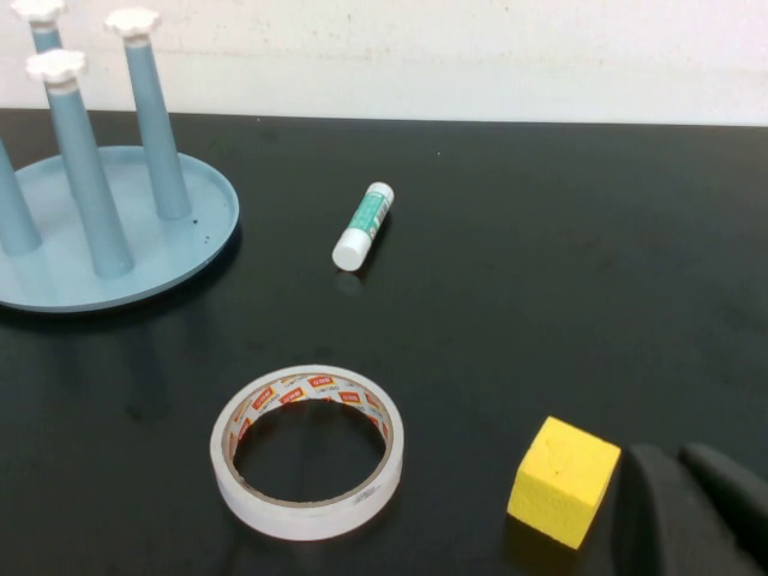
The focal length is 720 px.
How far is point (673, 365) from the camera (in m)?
0.414
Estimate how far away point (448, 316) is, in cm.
44.1
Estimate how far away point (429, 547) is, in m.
0.325
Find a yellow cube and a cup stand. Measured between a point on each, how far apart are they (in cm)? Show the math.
Yellow cube: pixel (563, 481), depth ≈ 31.0 cm
Cup stand: pixel (72, 282), depth ≈ 46.0 cm
Offset across the image ≈ 28.4 cm
Depth offset = 46.0 − 31.0 = 15.0 cm
Straight-line distance = √(offset across the image² + depth offset²) = √(28.4² + 15.0²) = 32.1 cm
